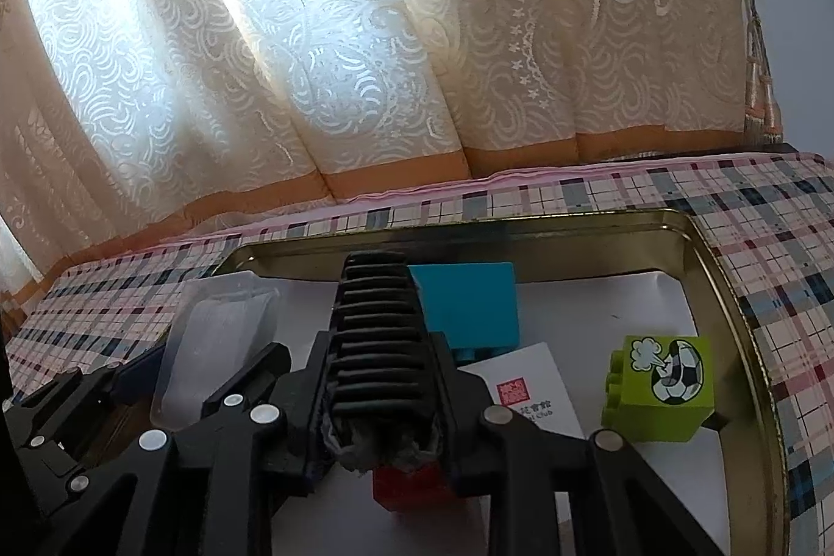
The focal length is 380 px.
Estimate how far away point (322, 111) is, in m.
0.32
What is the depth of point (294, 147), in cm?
35.7
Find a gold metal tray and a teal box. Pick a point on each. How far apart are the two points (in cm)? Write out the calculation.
Gold metal tray: pixel (598, 242), depth ≈ 17.2 cm
Teal box: pixel (466, 300), depth ≈ 15.6 cm
Difference in the image plane ≈ 8.1 cm
Depth difference = 17.2 - 15.6 = 1.6 cm
Distance = √(difference in the image plane² + depth difference²) = √(8.1² + 1.6²) = 8.3 cm
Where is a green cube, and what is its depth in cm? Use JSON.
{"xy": [659, 380], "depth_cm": 9.9}
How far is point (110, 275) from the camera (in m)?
0.46
